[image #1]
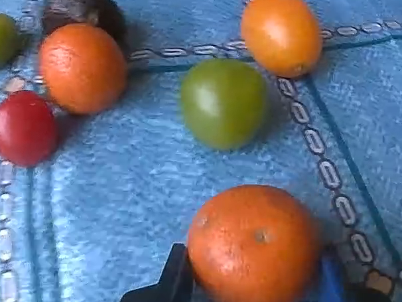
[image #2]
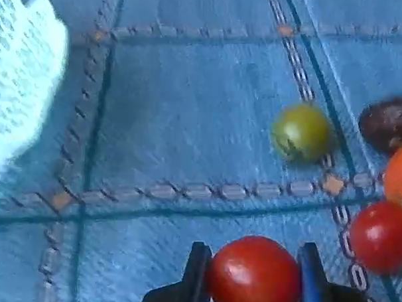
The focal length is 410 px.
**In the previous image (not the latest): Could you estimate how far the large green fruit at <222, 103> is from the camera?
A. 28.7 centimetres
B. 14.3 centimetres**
B

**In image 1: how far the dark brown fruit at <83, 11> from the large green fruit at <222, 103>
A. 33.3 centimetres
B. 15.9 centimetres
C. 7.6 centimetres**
C

